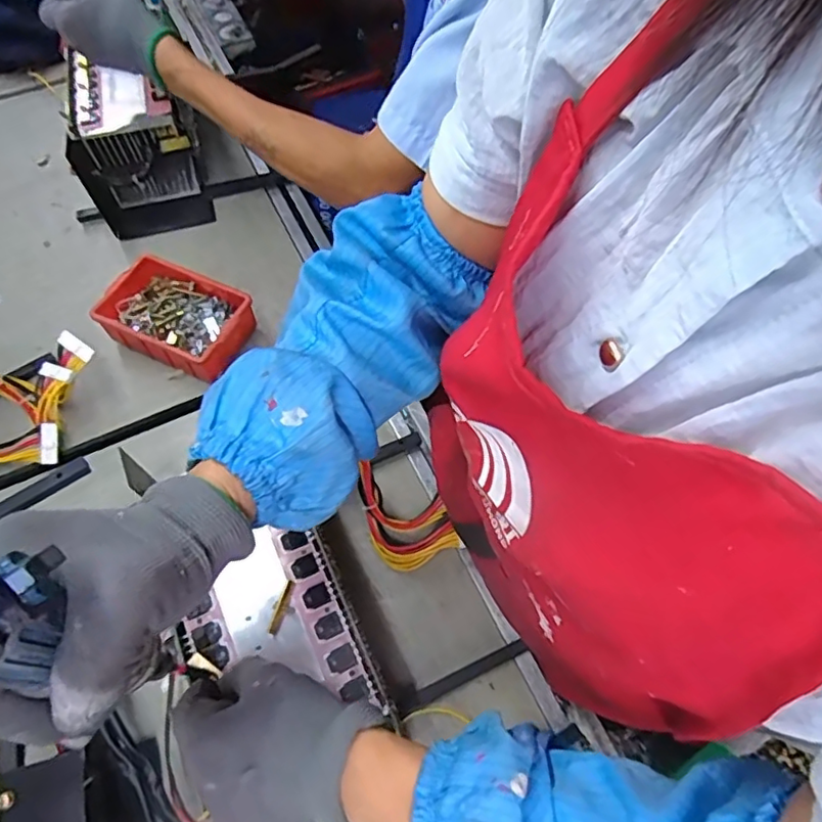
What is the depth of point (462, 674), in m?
0.510
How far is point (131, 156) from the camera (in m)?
0.668
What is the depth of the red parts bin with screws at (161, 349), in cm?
65.8
